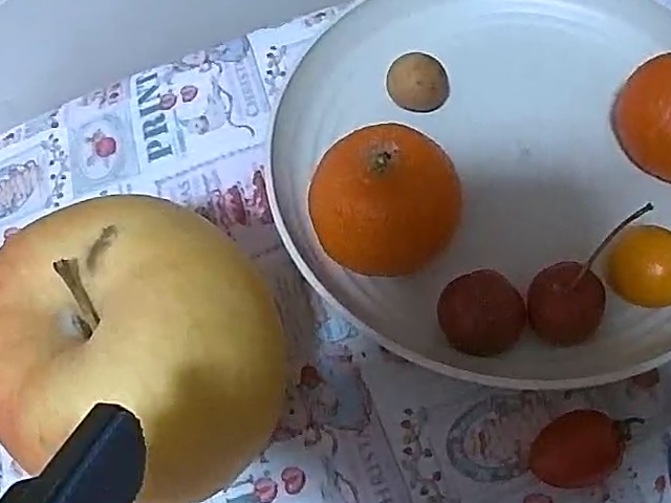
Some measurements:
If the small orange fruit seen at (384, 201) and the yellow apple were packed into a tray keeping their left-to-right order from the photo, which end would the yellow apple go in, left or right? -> Left
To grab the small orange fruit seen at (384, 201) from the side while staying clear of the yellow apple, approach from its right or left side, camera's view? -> Right
